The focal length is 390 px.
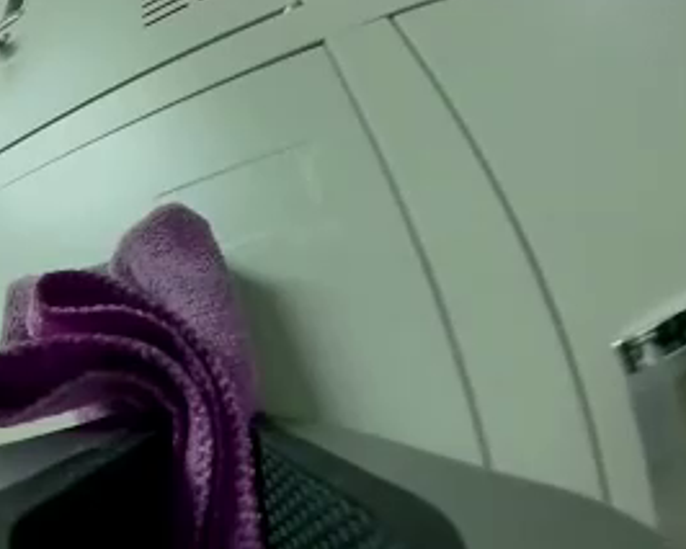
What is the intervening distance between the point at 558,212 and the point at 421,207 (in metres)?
0.05

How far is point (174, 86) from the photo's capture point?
160 millimetres

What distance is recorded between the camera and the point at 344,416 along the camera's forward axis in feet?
0.39

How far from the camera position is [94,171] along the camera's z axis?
15.2 cm

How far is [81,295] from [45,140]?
0.14m

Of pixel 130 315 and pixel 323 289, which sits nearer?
pixel 130 315

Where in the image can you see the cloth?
(174,423)

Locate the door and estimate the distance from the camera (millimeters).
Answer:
(576, 192), 130 millimeters

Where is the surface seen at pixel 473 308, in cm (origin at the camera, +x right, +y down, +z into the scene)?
(4.0, 1.0, 12.4)

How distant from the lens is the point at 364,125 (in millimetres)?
144

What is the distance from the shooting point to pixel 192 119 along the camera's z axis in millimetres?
153

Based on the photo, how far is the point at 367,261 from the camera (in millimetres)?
131

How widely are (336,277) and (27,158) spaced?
0.18 m

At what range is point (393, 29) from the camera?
6.08 inches

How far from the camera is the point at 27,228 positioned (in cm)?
14.8

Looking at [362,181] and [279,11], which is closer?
[362,181]

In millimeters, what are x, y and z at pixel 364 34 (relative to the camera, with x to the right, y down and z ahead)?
(15, -103, 155)

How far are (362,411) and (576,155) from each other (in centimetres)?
11.2
